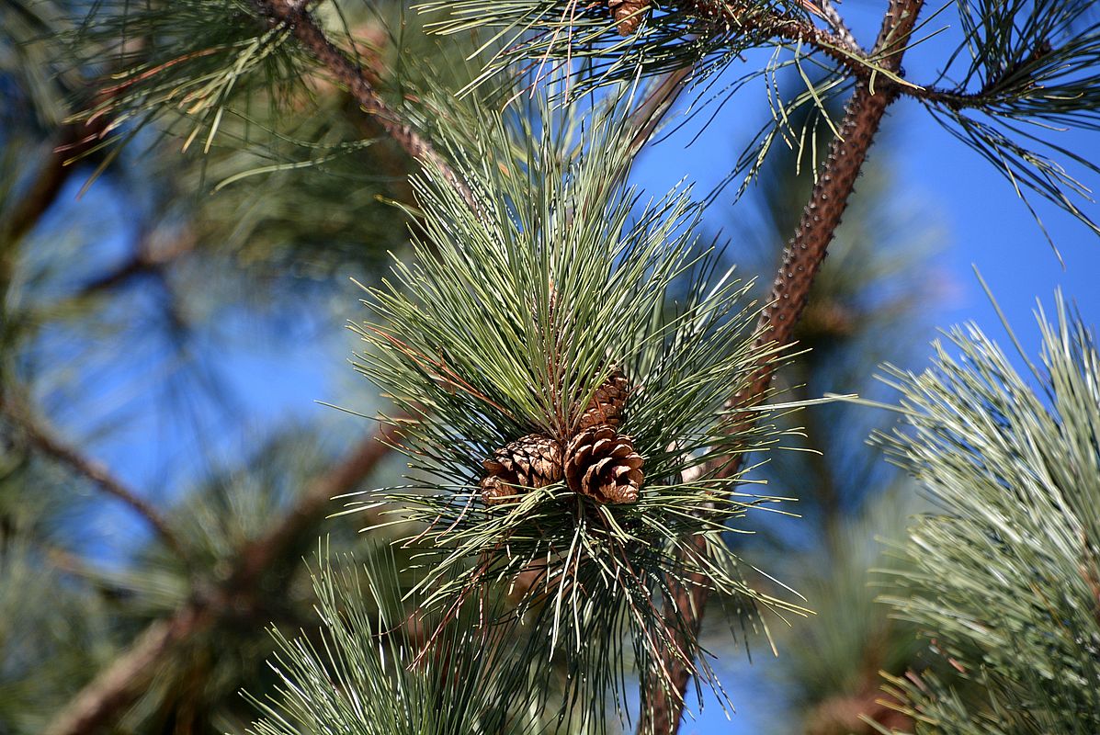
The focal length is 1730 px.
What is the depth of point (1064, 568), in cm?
84.5
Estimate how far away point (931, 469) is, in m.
0.909
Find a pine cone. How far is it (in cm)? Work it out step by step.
Position in the image: (520, 468)
Edge pixels: (481, 490), (560, 446)
Size in pixels = √((560 − 481)² + (490 − 446)²) = 90 px
Physical size ≈ 4.8 cm
Distance from the camera = focal length × physical size / size in pixels = 1730 × 4.8 / 90 = 92.3 cm
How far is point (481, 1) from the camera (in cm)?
106.2
